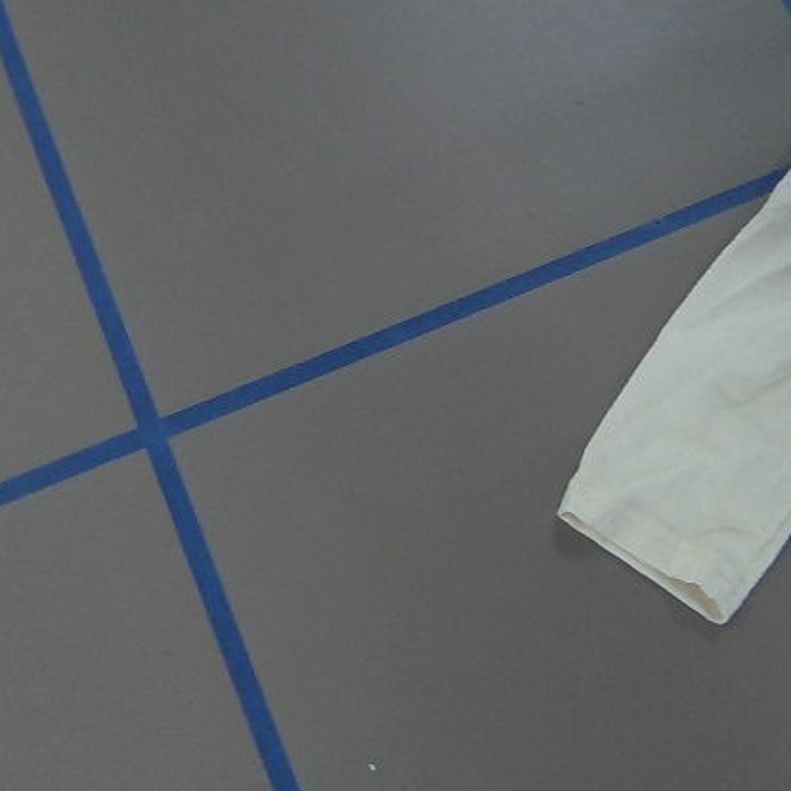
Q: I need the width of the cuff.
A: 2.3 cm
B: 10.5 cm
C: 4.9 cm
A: A
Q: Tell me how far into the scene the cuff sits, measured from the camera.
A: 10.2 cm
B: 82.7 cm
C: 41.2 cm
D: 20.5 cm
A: C
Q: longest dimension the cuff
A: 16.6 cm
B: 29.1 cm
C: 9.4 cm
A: C
